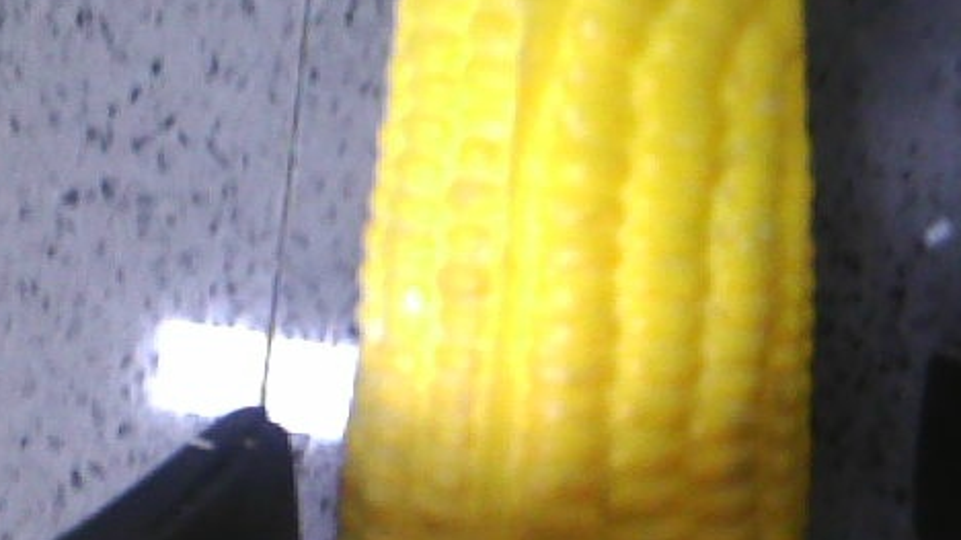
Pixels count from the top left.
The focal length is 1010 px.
(1) How far should you strafe to line up with the corn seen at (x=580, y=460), in mm? No need to be exact.
Solution: 4 mm left.
(2) up or down in the picture so the gripper points at the corn
Solution: Up.
